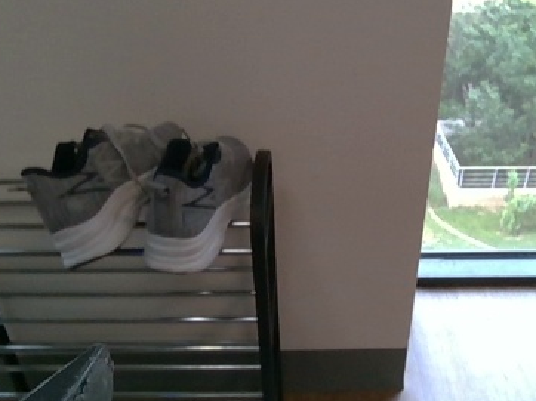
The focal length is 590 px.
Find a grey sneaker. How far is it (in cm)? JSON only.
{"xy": [202, 182], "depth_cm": 60.5}
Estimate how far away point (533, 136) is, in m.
1.216
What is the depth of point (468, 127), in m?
1.204
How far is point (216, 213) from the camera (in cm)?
63.1
